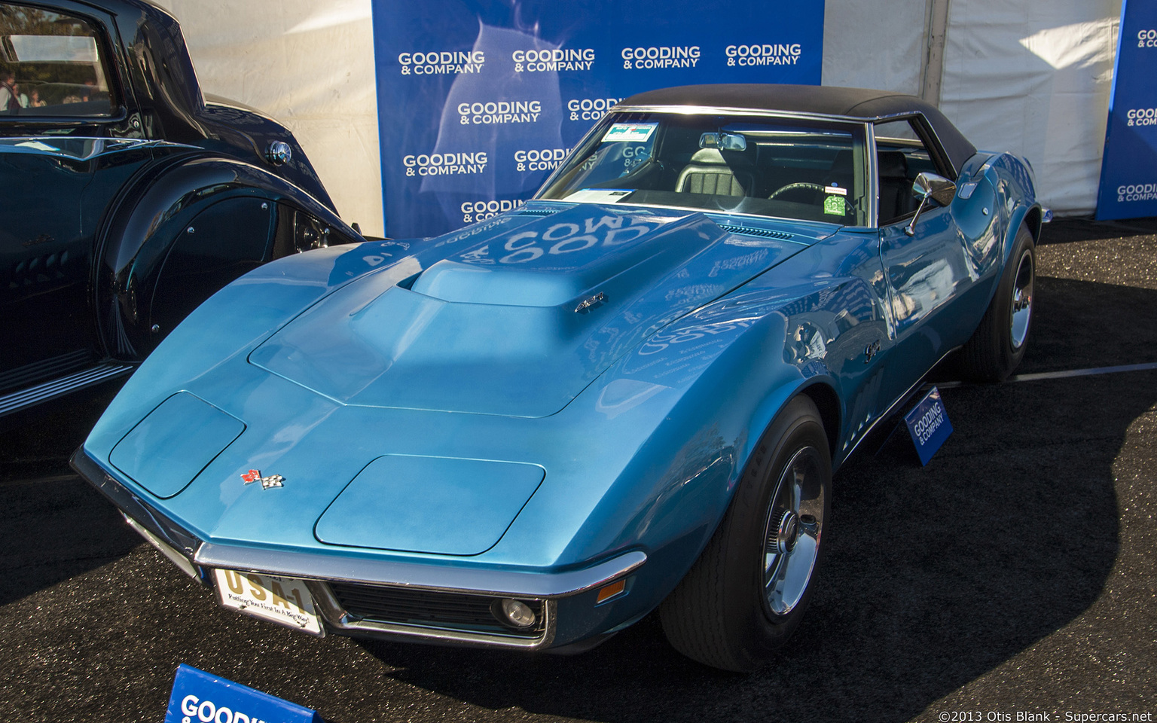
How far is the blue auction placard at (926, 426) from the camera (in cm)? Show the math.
Edges: (933, 386), (924, 465)
Real span: about 30.4 cm
Span in the image = sqrt((933 - 924)^2 + (465 - 386)^2) = 80 px
Focal length: about 850 px
Depth = focal length * real span / span in the image = 850 * 30.4 / 80 = 323.0 cm
